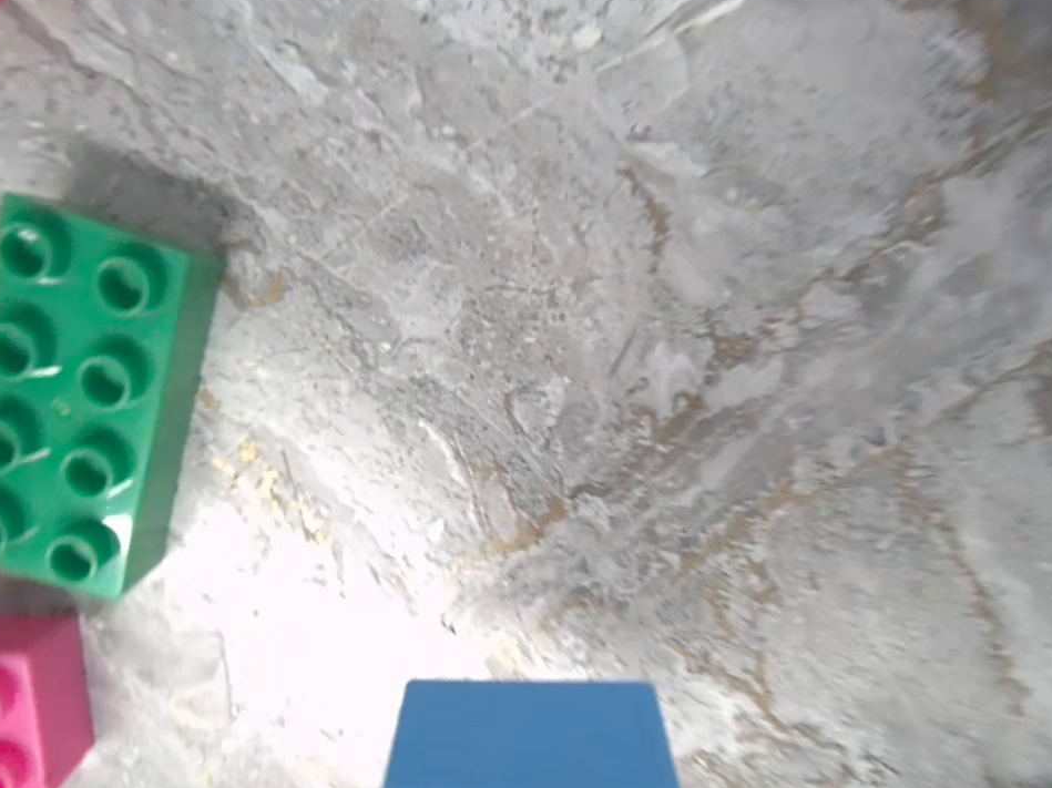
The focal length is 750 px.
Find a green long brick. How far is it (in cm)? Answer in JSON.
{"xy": [98, 309], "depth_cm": 13.1}
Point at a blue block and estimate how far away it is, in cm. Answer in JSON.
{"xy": [534, 780], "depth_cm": 7.7}
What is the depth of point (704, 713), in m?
0.180
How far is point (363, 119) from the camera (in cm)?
14.5
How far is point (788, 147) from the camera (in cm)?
15.2
